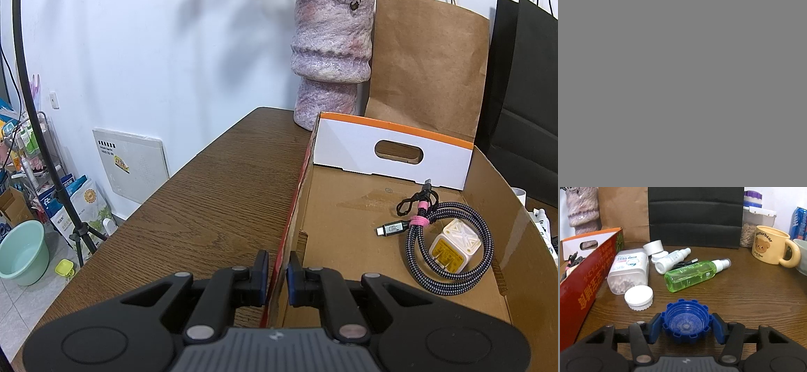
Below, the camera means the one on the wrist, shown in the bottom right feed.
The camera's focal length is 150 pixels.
the table at x=744, y=297 or the blue cap at x=685, y=322 farther away	the table
depth at the jar at x=629, y=271	210 mm
the green bottle at x=694, y=275 width across	33 mm
more distant: the green bottle at x=694, y=275 or the white lid at x=639, y=298	the green bottle
estimated 3D distance, the jar at x=629, y=271 to the green bottle at x=694, y=275	101 mm
